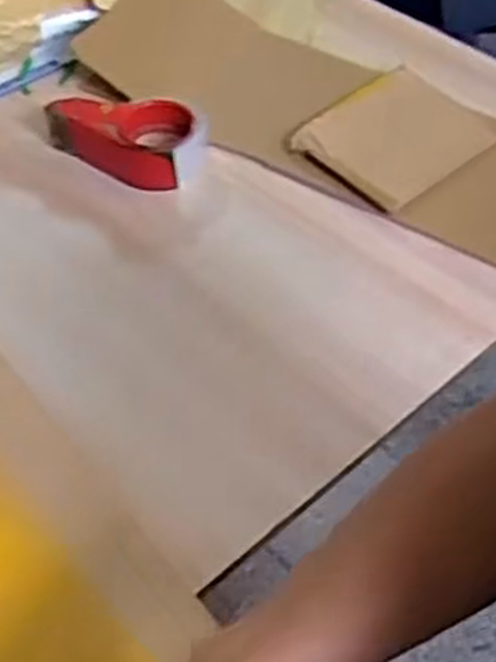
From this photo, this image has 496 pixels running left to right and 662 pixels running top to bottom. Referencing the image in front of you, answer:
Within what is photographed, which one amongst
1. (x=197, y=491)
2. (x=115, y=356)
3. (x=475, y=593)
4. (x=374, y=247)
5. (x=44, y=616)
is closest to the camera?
(x=475, y=593)

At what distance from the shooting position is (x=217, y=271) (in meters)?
0.931

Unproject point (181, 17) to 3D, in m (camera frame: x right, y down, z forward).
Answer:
(-0.080, -0.374, 1.144)

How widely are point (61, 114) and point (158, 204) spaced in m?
0.154

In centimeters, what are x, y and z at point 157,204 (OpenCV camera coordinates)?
(-9.5, -13.3, 99.8)

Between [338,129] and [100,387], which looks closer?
[100,387]

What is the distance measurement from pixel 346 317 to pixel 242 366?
0.113 meters

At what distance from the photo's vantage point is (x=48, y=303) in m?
0.885

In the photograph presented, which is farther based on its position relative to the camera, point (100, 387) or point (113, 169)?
point (113, 169)

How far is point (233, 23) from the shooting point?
3.766 ft

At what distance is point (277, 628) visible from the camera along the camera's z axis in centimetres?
40.7

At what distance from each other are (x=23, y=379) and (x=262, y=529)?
9.31 inches

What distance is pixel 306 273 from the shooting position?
36.62 inches

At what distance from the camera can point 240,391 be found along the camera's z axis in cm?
82.9

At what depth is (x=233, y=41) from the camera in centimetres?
113.8

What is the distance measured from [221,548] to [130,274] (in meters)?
0.322

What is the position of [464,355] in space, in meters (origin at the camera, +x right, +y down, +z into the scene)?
(0.189, 0.022, 0.837)

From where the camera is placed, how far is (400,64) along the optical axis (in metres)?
1.090

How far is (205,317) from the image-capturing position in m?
0.891

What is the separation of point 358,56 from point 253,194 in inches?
9.61

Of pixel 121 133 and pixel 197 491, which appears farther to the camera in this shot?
pixel 121 133

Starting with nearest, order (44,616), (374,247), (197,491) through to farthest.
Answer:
1. (44,616)
2. (197,491)
3. (374,247)

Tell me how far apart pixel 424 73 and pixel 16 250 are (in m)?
0.491
